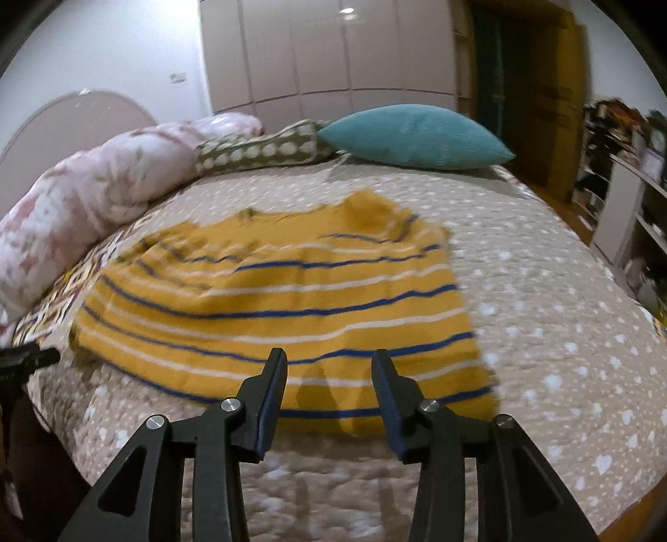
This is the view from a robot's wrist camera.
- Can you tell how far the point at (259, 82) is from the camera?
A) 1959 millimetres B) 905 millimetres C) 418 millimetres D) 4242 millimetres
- A) 1959 millimetres
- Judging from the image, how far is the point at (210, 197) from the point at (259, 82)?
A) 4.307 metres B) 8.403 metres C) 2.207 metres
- C) 2.207 metres
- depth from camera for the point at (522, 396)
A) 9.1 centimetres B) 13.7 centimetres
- B) 13.7 centimetres
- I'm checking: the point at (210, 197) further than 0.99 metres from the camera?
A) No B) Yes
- A) No
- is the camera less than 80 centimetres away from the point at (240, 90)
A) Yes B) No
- B) No
